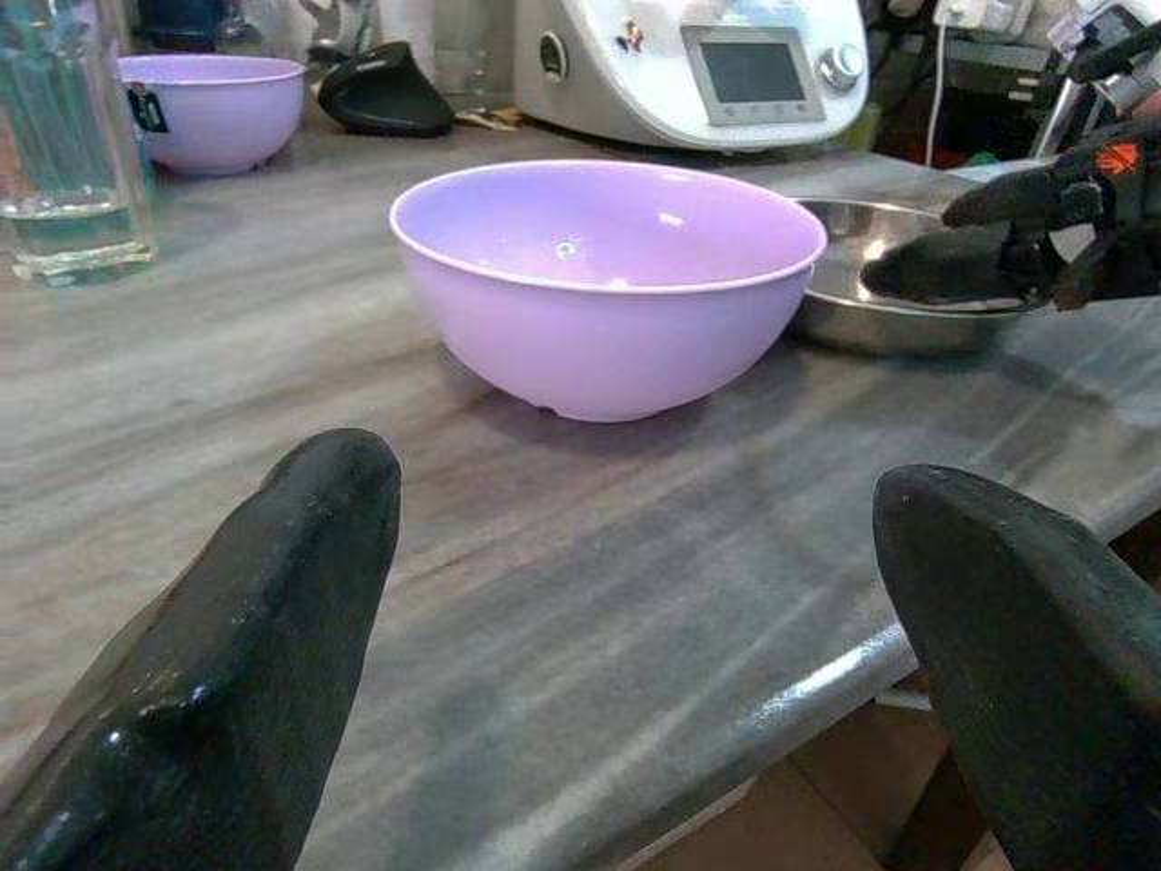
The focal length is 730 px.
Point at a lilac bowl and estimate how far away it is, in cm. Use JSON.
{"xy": [610, 291], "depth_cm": 18.5}
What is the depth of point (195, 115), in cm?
45.3
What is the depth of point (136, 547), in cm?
19.2
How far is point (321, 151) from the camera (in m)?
0.572
